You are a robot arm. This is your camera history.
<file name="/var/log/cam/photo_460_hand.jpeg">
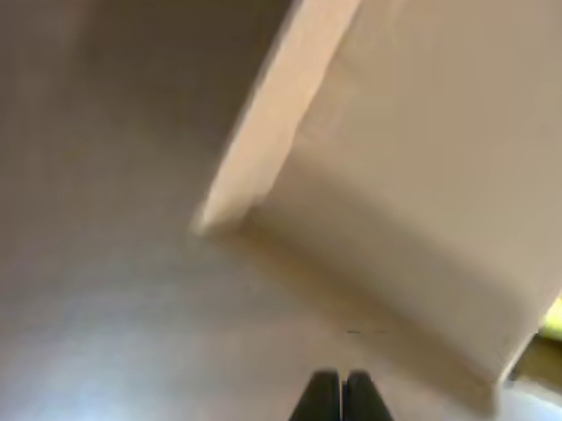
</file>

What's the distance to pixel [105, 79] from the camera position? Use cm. 27.3 cm
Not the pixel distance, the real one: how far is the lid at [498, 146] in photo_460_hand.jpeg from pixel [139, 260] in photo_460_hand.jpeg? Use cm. 21.0 cm
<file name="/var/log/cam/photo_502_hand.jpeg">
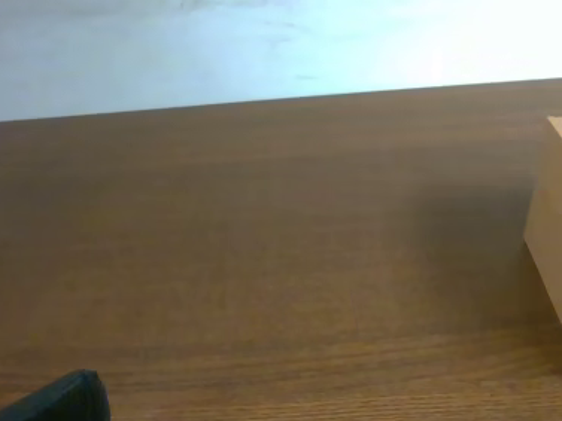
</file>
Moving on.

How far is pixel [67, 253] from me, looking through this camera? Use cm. 41.8 cm
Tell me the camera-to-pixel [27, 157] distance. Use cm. 57.8 cm
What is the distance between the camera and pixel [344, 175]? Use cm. 45.6 cm
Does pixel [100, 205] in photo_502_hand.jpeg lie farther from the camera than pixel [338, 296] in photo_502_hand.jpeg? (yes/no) Yes
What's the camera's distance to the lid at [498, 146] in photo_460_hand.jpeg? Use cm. 18.0 cm
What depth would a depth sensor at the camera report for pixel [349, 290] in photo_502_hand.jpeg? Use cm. 33.2 cm
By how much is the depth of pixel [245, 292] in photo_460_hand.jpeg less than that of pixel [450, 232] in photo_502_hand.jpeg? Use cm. 6.9 cm
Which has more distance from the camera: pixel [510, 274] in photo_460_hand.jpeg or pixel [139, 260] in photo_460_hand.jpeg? Pixel [139, 260] in photo_460_hand.jpeg
